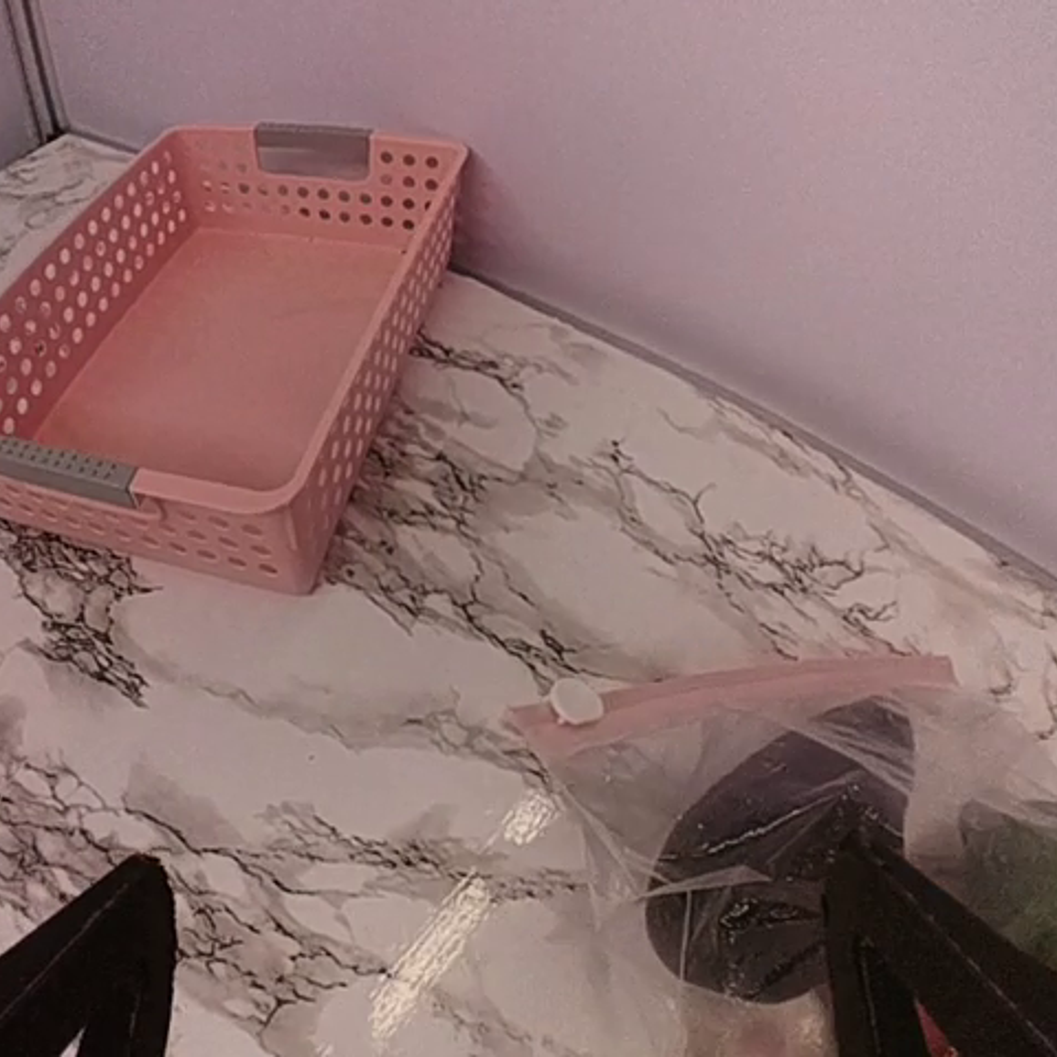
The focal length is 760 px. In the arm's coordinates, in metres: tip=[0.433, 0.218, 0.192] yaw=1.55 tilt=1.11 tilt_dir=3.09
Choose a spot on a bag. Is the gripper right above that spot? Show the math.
Bag: pixel (917, 765)
Going straight down, the gripper lands at: (453, 980)
Error right in the picture ≈ 0.204 m
Error up in the picture ≈ 0.074 m
Picture right, in the arm's axes = (cos(yaw), sin(yaw)) = (cos(1.55), sin(1.55)) = (0.021, 1.000)
Picture up, in the arm's axes = (-sin(yaw), cos(yaw)) = (-1.000, 0.021)
Move = error right × picture right + error up × picture up = 0.204 × (0.021, 1.000) + 0.074 × (-1.000, 0.021) = (-0.070, 0.206) m
New position = tip + move = (0.433, 0.218) + (-0.070, 0.206) = (0.363, 0.424) m
Distance to move = √((-0.070)² + 0.206²) = 0.218 m
Lined up (within 0.02 m)? 0.218 ≥ 0.02, so no
